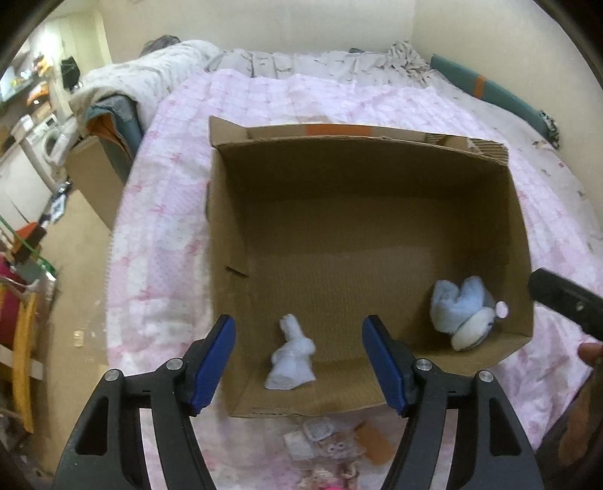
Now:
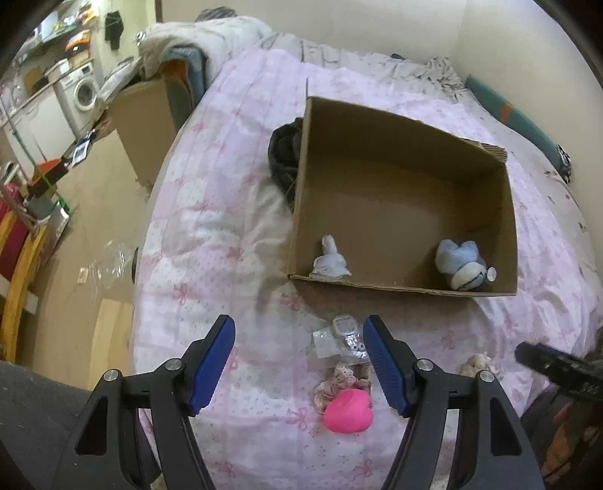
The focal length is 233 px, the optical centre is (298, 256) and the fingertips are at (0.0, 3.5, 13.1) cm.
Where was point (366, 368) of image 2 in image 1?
[348, 464]
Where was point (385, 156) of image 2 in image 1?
[347, 189]
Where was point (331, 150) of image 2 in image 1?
[276, 195]
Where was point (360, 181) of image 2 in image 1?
[320, 230]
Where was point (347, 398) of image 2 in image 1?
out of view
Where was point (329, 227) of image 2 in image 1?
[288, 302]
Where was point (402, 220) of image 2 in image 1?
[382, 269]
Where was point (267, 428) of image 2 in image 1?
out of view
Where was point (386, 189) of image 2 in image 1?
[355, 232]
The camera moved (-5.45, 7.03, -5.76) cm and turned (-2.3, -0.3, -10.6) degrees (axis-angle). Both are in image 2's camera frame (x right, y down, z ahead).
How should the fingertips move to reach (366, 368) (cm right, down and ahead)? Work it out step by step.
In image 1: (348, 464)
Lens distortion: too large to triangulate
Depth ~ 20.4 cm
Right of the camera ~ 6.6 cm
Down from the camera ~ 11.0 cm
Offset = (right, down, depth) - fingertips = (6.6, 11.0, 20.4) - (0.0, 3.5, 13.1) = (6.6, 7.5, 7.3) cm
Between the fingers? no
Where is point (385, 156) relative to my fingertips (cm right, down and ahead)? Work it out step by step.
In image 1: (347, 189)
Lens distortion: too large to triangulate
Depth ~ 28.4 cm
Right of the camera ~ 11.9 cm
Down from the camera ~ -13.8 cm
Offset = (right, down, depth) - fingertips = (11.9, -13.8, 28.4) - (0.0, 3.5, 13.1) = (11.9, -17.3, 15.3) cm
Between the fingers? no
